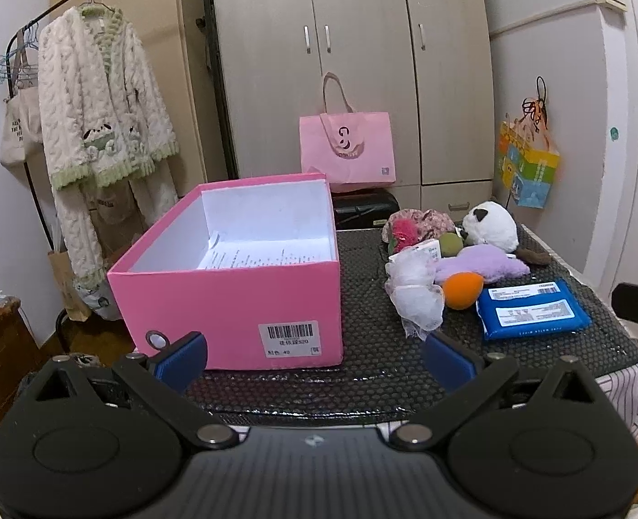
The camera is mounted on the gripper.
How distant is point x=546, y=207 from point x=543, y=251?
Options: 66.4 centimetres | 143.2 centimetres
66.4 centimetres
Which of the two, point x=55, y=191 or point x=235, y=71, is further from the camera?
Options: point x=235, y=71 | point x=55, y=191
point x=235, y=71
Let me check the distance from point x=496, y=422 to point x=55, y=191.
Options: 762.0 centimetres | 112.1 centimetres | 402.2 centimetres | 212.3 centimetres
112.1 centimetres
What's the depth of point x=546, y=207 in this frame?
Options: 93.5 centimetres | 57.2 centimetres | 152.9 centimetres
93.5 centimetres
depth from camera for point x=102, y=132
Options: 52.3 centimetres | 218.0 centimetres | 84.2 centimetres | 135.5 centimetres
84.2 centimetres
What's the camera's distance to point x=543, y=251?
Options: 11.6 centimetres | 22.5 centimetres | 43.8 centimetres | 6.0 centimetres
43.8 centimetres
